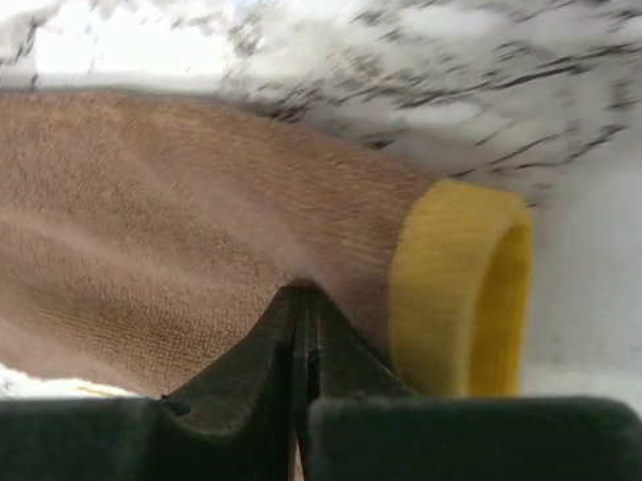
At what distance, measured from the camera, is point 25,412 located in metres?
0.034

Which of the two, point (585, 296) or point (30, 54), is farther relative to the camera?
point (30, 54)

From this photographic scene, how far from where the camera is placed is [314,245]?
125mm

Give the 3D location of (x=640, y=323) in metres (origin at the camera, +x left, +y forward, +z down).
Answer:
(-0.068, 0.119, 0.018)

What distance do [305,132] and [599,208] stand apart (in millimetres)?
63

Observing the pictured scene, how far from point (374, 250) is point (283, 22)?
0.051 m

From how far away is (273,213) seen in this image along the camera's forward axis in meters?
0.129

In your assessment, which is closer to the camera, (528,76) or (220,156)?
(528,76)

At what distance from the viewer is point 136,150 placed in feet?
0.469

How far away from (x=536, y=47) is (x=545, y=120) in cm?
1.4

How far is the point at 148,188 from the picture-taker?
0.147 meters

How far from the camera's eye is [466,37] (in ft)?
0.342

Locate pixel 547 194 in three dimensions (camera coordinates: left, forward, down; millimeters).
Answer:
(-46, 113, -9)

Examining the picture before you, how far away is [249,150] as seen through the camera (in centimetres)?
12.7

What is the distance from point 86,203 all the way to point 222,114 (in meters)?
0.054

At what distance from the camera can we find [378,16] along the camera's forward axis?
109 millimetres

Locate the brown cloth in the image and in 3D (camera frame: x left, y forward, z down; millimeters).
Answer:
[101,211], at (61, 158, -8)

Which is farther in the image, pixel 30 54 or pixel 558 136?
pixel 30 54

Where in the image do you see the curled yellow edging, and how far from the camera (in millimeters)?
[459,282], 105 millimeters
